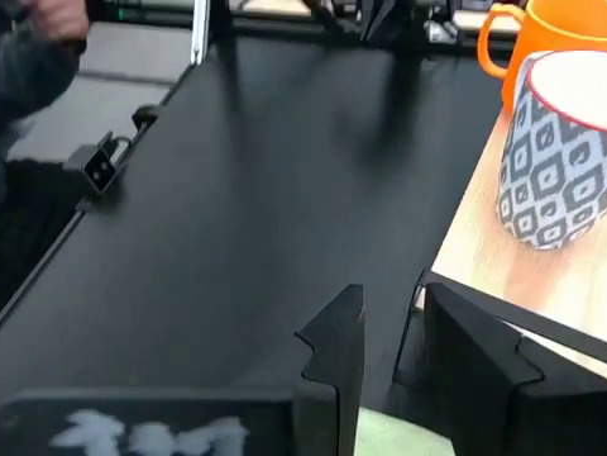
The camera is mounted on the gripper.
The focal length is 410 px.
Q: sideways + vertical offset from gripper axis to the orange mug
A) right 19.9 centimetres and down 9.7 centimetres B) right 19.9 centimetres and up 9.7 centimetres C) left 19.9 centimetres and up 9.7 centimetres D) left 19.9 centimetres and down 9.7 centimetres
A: B) right 19.9 centimetres and up 9.7 centimetres
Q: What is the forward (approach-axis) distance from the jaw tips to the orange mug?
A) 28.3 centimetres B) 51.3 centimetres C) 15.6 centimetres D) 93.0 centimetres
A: A) 28.3 centimetres
